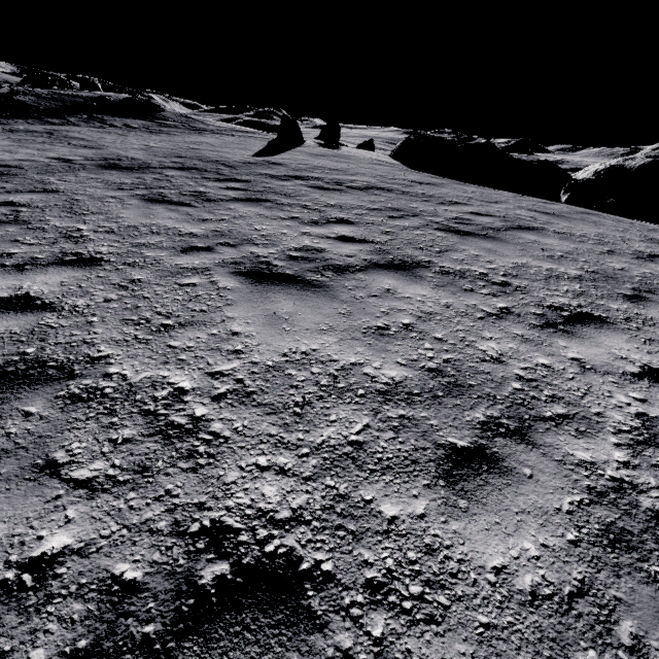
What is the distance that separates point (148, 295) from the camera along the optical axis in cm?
334

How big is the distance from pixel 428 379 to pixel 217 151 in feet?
44.9

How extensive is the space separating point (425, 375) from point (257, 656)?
1.92m

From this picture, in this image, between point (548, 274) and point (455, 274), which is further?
point (548, 274)

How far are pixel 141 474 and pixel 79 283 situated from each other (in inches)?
104

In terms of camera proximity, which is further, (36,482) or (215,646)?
(36,482)

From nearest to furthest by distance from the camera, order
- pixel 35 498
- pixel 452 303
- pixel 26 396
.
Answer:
pixel 35 498 → pixel 26 396 → pixel 452 303

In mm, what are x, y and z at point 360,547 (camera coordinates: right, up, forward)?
(144, -1000, 1514)

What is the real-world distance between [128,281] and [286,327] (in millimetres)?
1925

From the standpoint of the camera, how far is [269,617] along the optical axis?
128cm

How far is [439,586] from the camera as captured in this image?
4.62 ft

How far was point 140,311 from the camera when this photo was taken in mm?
3068

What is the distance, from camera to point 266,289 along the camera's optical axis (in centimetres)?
363

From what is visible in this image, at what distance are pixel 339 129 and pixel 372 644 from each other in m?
25.8

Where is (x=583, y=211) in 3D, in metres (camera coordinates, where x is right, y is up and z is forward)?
(7.28, 3.38, 9.45)

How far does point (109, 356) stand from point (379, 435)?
2077 millimetres

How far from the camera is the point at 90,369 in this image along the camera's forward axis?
2369 mm

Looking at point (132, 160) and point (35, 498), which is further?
point (132, 160)

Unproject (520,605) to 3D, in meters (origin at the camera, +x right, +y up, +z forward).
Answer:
(0.79, -1.15, 1.37)

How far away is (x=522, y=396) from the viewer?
2.46 m

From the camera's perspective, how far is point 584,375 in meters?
2.76

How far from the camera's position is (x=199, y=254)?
171 inches

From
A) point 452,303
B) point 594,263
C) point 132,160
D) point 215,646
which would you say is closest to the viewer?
point 215,646
